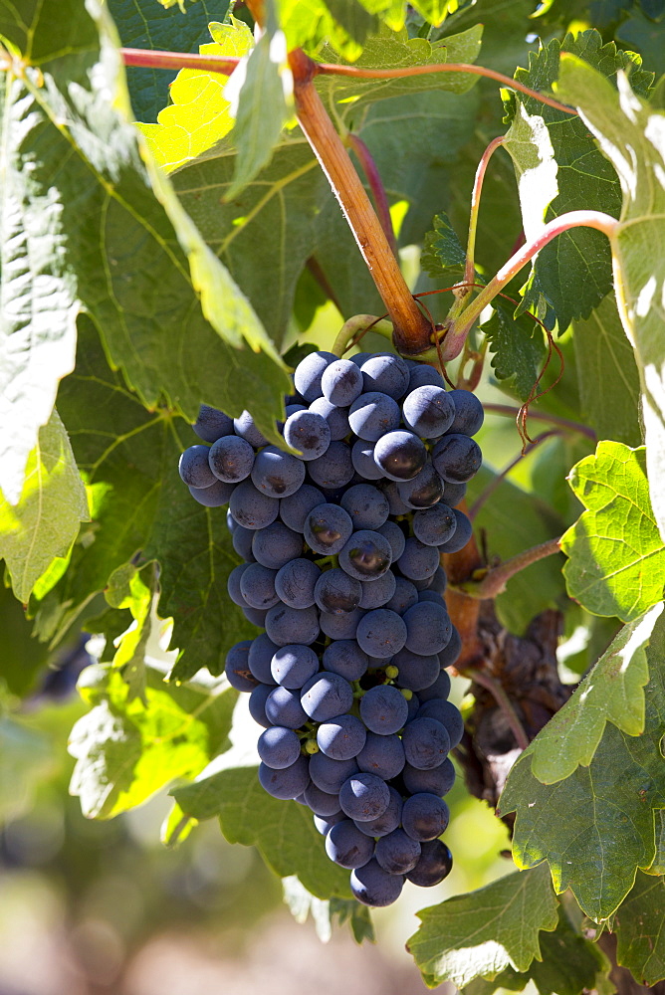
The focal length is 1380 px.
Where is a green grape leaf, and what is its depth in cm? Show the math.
Pixel: (142, 513)
Edge pixels: (80, 319), (211, 672)
Size in the image = sqrt((211 - 80)^2 + (672 - 319)^2) = 377 px
Actual size ≈ 13.2 cm
Depth = focal length * actual size / size in the image = 1380 * 13.2 / 377 = 48.3 cm
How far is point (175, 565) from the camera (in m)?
0.465
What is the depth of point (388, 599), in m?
0.408
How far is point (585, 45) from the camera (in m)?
0.424
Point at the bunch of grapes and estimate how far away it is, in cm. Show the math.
Pixel: (351, 603)
Edge pixels: (328, 352), (371, 901)
Size in the image = sqrt((371 - 328)^2 + (901 - 352)^2) = 551 px
Actual size ≈ 16.2 cm
Depth = focal length * actual size / size in the image = 1380 * 16.2 / 551 = 40.6 cm
